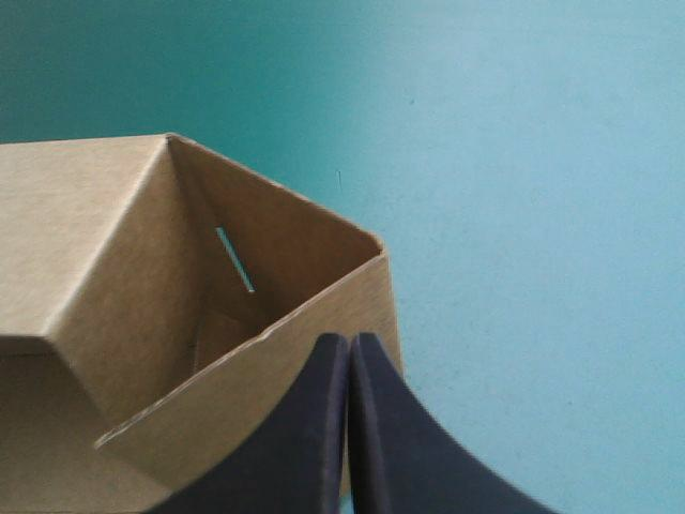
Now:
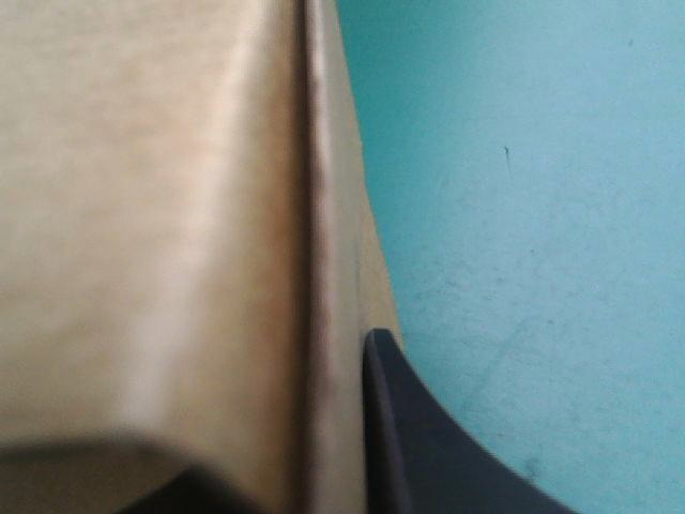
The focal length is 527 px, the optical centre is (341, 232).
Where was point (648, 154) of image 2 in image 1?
[417, 172]
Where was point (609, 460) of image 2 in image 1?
hidden
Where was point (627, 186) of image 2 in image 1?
[405, 191]
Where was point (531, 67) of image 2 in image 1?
[353, 120]
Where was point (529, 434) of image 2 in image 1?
hidden
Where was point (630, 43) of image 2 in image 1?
[410, 104]
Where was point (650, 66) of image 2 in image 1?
[420, 119]
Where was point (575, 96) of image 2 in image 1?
[378, 138]
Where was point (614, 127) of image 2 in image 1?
[399, 156]
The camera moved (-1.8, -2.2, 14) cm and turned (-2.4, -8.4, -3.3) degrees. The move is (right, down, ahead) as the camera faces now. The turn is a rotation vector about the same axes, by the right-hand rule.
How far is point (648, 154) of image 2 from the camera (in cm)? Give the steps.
Same point in image 1: (417, 172)
Lens distortion: small
Corrected for the turn = (417, 172) rotated by (2.4, 8.4, 3.3) degrees = (503, 154)
Disparity in x = 503 - 648 = -145 px
Pixels from centre = 503 - 341 = 162 px
Depth = (focal length × move right - pixels from centre × move ahead) / disparity = (527 × (-1.8) - 162 × 14) / (-145) = (-948.6 - 2268) / (-145) = -3216.6 / (-145) = 22.2 cm
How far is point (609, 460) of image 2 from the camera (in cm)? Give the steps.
Same point in image 1: hidden, so can't triangulate
Depth by eye ≈ 18.7 cm
